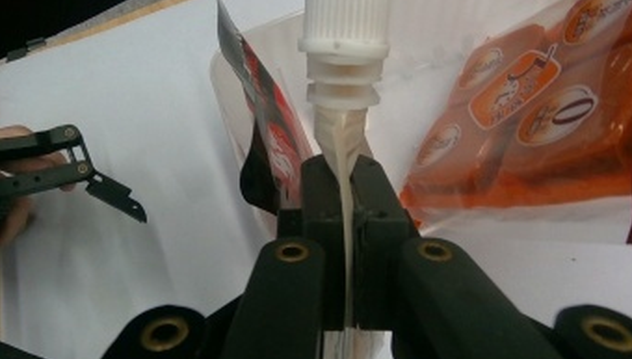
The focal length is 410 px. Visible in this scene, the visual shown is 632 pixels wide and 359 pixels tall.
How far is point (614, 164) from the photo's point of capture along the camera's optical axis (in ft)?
0.49

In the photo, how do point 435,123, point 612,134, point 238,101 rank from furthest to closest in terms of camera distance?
1. point 435,123
2. point 238,101
3. point 612,134

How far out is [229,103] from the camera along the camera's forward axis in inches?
9.47

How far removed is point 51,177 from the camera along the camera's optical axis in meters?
0.22

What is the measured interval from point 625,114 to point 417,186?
0.397ft

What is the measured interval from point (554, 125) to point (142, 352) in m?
0.18

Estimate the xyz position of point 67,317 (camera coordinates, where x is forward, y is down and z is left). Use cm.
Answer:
(27.6, 9.5, 17.1)

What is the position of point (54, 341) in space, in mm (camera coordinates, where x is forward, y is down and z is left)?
(270, 109, 177)

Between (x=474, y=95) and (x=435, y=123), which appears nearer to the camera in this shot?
(x=474, y=95)

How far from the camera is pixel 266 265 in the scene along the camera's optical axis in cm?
6.7

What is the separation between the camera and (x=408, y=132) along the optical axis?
12.07 inches

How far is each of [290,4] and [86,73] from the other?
204 mm

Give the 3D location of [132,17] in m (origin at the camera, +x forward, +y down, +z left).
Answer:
(0.404, -0.168, 0.189)

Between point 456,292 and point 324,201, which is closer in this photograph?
point 456,292

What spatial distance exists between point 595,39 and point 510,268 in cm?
13.9

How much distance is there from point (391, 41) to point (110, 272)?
0.862 ft

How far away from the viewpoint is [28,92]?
1.200 ft

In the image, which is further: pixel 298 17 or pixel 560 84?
pixel 298 17

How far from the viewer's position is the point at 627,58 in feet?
0.55

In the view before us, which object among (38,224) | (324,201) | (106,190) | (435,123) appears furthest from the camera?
(38,224)

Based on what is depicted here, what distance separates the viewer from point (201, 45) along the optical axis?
36.7 cm

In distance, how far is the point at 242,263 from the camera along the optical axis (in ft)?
0.91

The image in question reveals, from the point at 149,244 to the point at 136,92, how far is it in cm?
14.5
